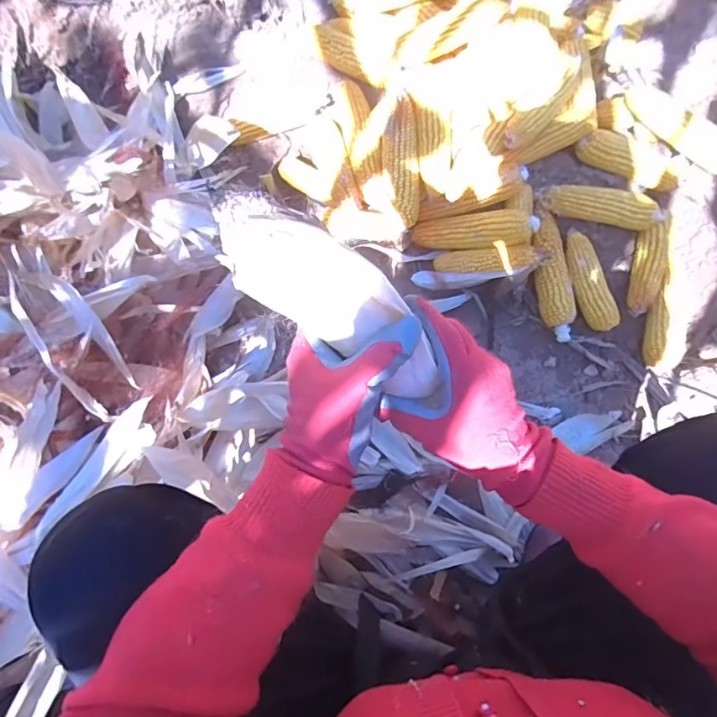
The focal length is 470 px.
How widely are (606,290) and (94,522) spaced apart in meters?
0.745

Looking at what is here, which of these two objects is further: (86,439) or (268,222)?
(86,439)

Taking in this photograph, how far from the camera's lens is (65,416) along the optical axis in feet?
1.891

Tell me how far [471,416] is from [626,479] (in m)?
0.126

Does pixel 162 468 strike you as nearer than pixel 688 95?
Yes

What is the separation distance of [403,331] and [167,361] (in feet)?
1.566

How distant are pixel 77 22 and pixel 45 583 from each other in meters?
0.988

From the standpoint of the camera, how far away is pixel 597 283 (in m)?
0.744

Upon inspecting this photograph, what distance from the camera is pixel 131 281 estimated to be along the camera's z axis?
62.2 centimetres

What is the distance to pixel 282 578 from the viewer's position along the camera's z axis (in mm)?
294

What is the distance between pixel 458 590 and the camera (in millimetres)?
707

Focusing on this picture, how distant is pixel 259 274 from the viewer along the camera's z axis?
0.916 feet

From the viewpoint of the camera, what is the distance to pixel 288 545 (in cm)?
29.4

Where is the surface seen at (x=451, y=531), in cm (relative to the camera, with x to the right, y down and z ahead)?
(13.6, 25.5, 68.8)

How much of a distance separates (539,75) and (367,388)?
27.01 inches

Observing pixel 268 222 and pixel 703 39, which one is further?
pixel 703 39

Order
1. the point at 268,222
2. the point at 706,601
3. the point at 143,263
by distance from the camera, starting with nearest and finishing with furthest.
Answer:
the point at 268,222
the point at 706,601
the point at 143,263

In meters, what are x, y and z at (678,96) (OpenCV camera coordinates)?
(0.607, -0.497, 0.887)

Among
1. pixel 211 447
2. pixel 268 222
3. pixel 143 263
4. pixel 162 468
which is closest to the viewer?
pixel 268 222

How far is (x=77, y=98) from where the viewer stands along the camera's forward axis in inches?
25.05

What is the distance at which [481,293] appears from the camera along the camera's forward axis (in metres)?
0.767

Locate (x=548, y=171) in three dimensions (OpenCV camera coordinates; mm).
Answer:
(311, -306, 766)

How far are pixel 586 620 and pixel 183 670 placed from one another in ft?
1.380
